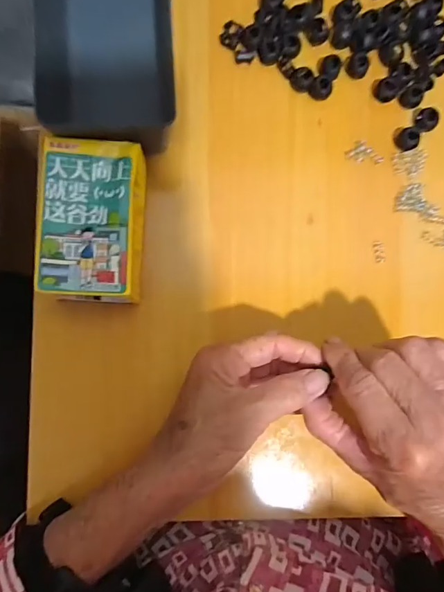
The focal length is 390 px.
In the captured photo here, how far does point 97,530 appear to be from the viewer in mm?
218

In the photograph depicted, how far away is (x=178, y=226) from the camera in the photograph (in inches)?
12.39

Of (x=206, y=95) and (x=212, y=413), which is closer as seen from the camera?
(x=212, y=413)

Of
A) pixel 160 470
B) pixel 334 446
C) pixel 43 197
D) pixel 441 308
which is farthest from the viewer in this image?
pixel 441 308

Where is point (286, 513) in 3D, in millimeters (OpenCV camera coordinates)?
(51, 173, 296)

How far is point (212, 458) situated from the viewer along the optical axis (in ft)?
0.703

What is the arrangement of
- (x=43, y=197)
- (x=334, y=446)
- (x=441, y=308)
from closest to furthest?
(x=334, y=446) < (x=43, y=197) < (x=441, y=308)

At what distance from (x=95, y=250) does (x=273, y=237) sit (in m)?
0.135

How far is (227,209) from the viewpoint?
1.046ft

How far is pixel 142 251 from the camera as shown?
30.7 cm

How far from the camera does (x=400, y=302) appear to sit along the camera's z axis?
1.048 feet

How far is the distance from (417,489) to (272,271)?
177 mm

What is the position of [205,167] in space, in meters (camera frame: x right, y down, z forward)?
(-0.013, -0.100, 0.325)

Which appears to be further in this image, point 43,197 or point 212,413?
point 43,197

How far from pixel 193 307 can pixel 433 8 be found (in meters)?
0.314

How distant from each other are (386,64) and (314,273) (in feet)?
0.608

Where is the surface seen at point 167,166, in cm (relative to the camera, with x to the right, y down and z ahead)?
(-4.2, -10.0, 32.2)

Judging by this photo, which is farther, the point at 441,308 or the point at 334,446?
the point at 441,308

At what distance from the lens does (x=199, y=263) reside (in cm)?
31.2

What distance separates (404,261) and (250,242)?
127 millimetres

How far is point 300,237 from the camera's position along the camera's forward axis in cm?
31.8

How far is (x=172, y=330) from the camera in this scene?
306mm

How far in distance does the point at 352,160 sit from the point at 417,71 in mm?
92
